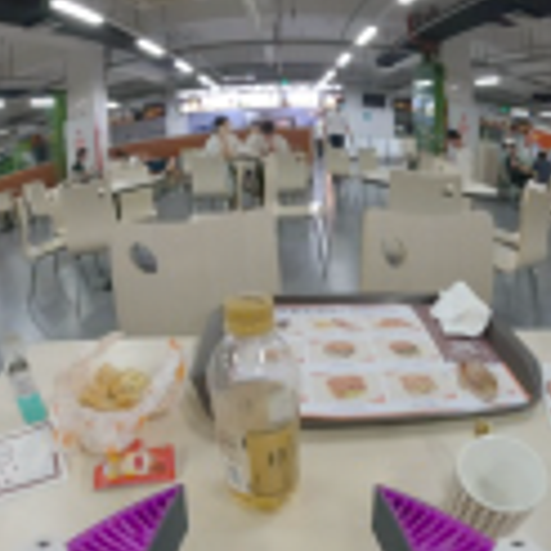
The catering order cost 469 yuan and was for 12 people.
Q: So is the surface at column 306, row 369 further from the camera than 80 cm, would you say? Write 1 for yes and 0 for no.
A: 0
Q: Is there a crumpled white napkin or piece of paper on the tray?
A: Yes, there is a crumpled white piece of paper on the tray.
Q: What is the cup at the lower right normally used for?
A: It is normally used for holding a drink.
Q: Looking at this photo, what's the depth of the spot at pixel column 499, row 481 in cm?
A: roughly 26.1 cm
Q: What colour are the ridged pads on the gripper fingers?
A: The ridged pads on the gripper fingers are purple.
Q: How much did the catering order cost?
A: The catering order cost 469 yuan.
